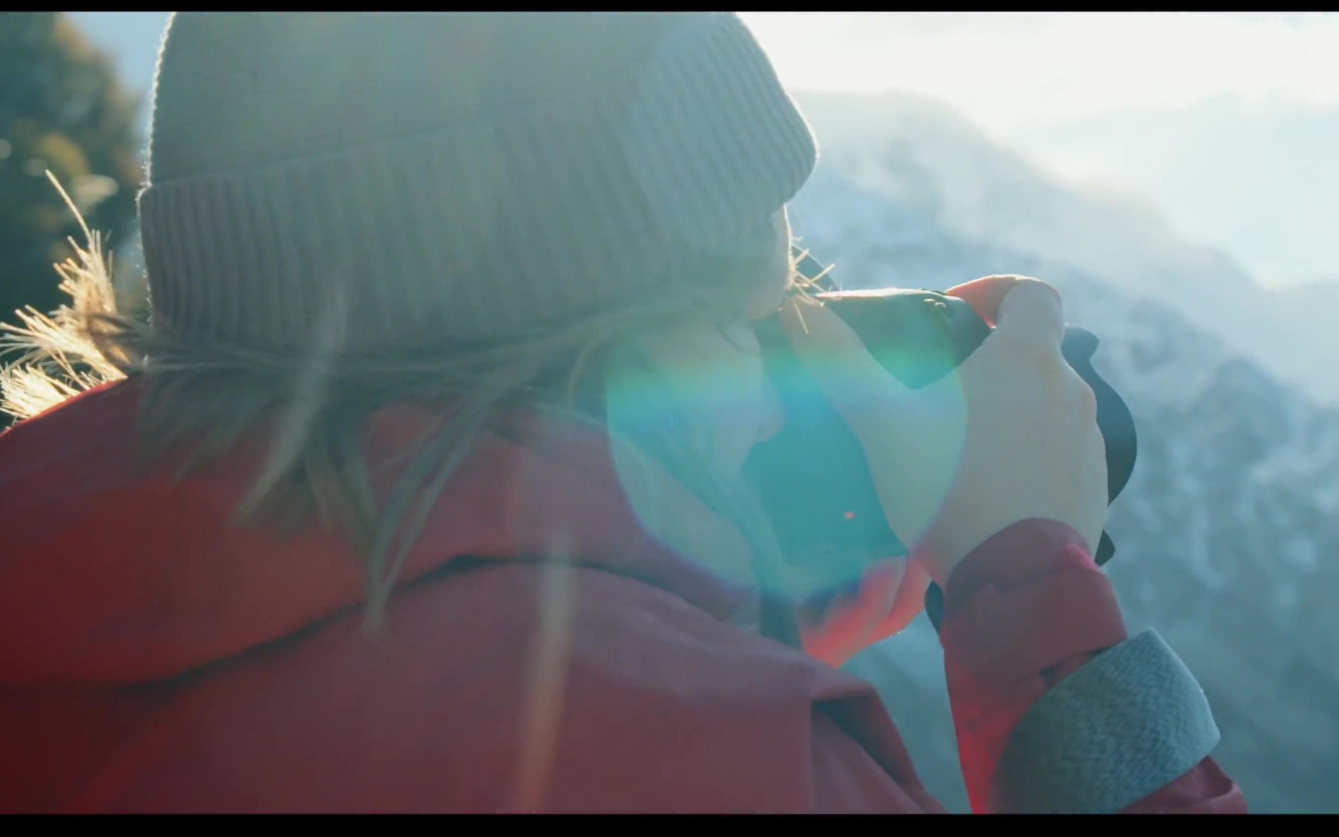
Along the viewing direction, how far away is the gray knit sleeve cuff, in cm? Digits only. Answer: 47.9
depth of the spot at pixel (550, 313)
Use cm. Digits only. Answer: 50.2
Of the spot at pixel (683, 72) and the spot at pixel (509, 539), which lies nearer to the camera? Answer: spot at pixel (509, 539)
Estimate depth: the ribbed knit beanie. Use cm. Digits only. Answer: 48.9
How far away does the spot at pixel (435, 31) sit from the point where this was shot, in cm? Digits only. Answer: 48.8
